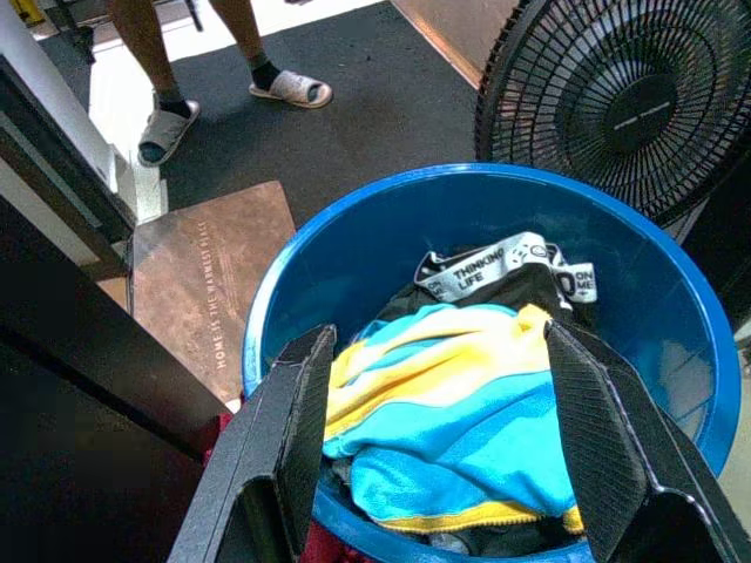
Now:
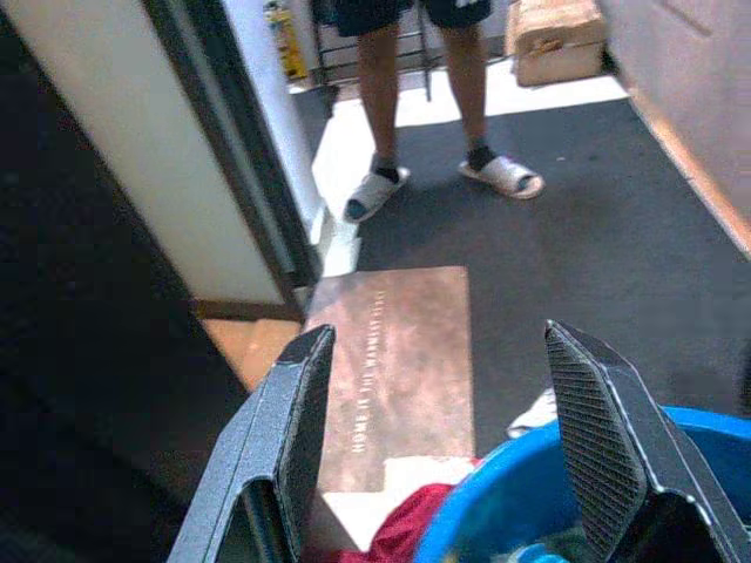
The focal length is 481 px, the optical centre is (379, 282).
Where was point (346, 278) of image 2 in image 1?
[162, 220]
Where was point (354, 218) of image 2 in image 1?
[153, 161]
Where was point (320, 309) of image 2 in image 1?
[144, 256]
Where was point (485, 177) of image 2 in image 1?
[276, 94]
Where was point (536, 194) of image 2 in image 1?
[327, 100]
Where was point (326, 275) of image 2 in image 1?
[140, 222]
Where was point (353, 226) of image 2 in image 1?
[155, 169]
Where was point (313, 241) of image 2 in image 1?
[112, 189]
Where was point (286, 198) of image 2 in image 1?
[65, 146]
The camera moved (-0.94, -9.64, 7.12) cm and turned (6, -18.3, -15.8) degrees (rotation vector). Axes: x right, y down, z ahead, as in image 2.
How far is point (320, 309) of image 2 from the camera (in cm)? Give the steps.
Same point in image 1: (144, 256)
Lens distortion: small
Corrected for the turn = (144, 256) rotated by (-6, 18.3, 15.8) degrees = (320, 269)
Shift in y = 269 - 309 = -40 px
Pixels from centre = 269 - 282 = -13 px
Depth = (focal length * move down - pixels from centre * move ahead) / shift = (481 * (-9.64) - (-13) * 7.12) / (-40) = (-4636.84 - (-92.56)) / (-40) = -4544.28 / (-40) = 113.6 cm
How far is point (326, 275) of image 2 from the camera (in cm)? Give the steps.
Same point in image 1: (140, 222)
Lens distortion: small
Corrected for the turn = (140, 222) rotated by (-6, 18.3, 15.8) degrees = (326, 239)
Shift in y = 239 - 275 = -36 px
Pixels from centre = 239 - 282 = -43 px
Depth = (focal length * move down - pixels from centre * move ahead) / shift = (481 * (-9.64) - (-43) * 7.12) / (-36) = (-4636.84 - (-306.16)) / (-36) = -4330.68 / (-36) = 120.3 cm
